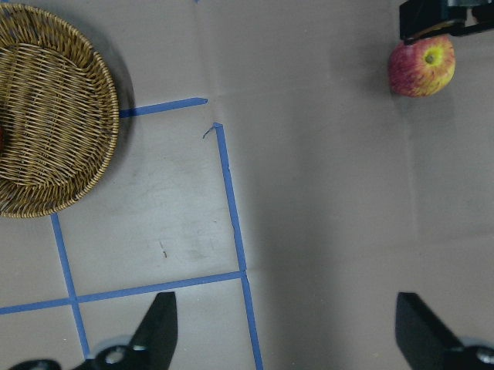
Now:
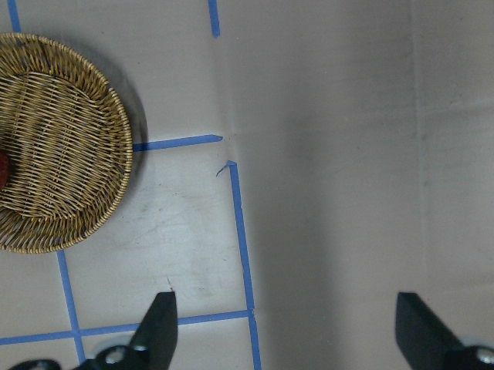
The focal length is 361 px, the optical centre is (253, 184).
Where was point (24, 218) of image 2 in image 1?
[18, 187]
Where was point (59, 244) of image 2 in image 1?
[51, 208]
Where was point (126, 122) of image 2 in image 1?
[112, 85]
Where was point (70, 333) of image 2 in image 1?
[68, 300]
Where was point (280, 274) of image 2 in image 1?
[270, 234]
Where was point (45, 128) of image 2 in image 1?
[35, 97]
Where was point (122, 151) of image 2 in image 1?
[109, 115]
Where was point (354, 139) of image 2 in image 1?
[337, 95]
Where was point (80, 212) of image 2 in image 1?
[72, 178]
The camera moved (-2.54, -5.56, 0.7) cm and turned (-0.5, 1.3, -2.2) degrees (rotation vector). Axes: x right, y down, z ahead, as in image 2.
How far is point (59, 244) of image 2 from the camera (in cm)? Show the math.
Same point in image 1: (51, 208)
Lens distortion: small
Corrected for the turn = (51, 208) rotated by (0.5, -1.3, 2.2) degrees = (39, 197)
Shift in y = 197 - 244 = -47 px
Pixels from centre = 197 - 184 = 13 px
Depth = (focal length * move down - pixels from centre * move ahead) / shift = (361 * (-5.56) - 13 * 0.7) / (-47) = (-2007.16 - 9.1) / (-47) = -2016.26 / (-47) = 42.9 cm
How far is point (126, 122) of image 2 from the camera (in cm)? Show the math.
Same point in image 1: (112, 85)
Lens distortion: small
Corrected for the turn = (112, 85) rotated by (0.5, -1.3, 2.2) degrees = (106, 75)
Shift in y = 75 - 122 = -47 px
Pixels from centre = 75 - 184 = -109 px
Depth = (focal length * move down - pixels from centre * move ahead) / shift = (361 * (-5.56) - (-109) * 0.7) / (-47) = (-2007.16 - (-76.3)) / (-47) = -1930.86 / (-47) = 41.1 cm
